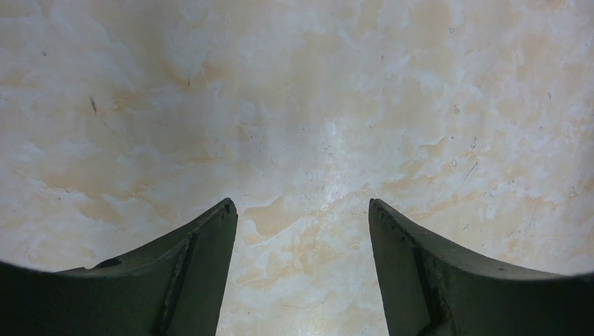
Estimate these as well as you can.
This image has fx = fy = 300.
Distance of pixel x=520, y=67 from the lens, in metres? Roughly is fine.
Approximately 0.26 metres.

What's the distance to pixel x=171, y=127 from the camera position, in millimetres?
Estimated at 192 millimetres.

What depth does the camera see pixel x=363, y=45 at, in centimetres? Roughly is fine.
Roughly 22 centimetres.

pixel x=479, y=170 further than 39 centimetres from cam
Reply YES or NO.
NO

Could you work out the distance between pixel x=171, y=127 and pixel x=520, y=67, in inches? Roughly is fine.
They're about 11 inches apart.

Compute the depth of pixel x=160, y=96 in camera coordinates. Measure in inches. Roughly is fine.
Roughly 7 inches from the viewpoint.

